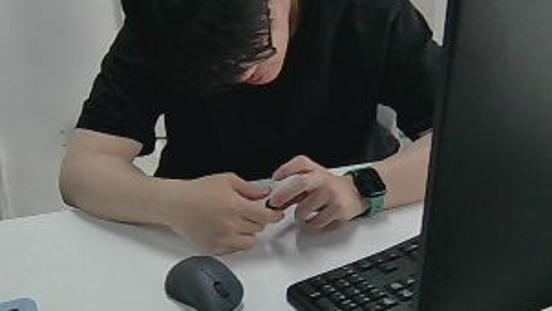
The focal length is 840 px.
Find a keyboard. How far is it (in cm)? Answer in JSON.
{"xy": [360, 304], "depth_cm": 91.5}
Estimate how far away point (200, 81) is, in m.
1.099
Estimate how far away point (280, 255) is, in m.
1.047
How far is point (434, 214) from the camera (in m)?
0.589
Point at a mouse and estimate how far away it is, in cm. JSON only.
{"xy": [201, 282], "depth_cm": 95.3}
